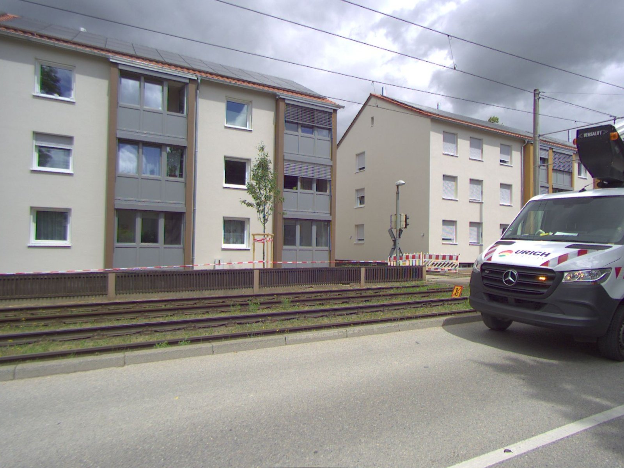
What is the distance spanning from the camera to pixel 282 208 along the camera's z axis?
59.1 ft

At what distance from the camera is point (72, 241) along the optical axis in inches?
567

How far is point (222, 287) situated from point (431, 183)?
52.2ft

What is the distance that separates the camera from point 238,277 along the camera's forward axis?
11.7 meters

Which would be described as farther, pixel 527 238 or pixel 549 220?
pixel 549 220

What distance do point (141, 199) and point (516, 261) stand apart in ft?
45.4

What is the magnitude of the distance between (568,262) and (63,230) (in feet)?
52.9

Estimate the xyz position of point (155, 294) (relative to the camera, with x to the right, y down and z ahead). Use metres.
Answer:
(-4.30, 1.59, 10.51)

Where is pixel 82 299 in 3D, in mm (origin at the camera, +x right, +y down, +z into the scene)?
(-5740, 1571, 9577)

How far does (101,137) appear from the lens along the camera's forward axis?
14902mm

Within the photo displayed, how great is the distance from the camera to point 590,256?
4.84 metres

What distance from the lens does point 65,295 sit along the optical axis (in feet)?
31.3

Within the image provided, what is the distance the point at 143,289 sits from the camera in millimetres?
10399

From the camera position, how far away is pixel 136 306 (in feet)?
30.2

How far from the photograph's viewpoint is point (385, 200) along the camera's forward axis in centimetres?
2628

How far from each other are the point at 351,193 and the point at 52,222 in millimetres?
20398

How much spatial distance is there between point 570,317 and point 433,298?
17.5 ft

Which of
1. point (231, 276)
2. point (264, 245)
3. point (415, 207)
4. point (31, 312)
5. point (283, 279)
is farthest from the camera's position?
point (415, 207)

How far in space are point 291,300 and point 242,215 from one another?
8.84 m

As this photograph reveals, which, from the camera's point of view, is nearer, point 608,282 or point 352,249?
point 608,282

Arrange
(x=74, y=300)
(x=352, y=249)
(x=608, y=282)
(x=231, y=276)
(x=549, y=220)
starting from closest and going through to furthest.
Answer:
(x=608, y=282)
(x=549, y=220)
(x=74, y=300)
(x=231, y=276)
(x=352, y=249)

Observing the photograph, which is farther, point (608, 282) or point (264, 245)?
point (264, 245)

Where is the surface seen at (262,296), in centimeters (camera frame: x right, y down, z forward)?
(-137, 167, 1066)
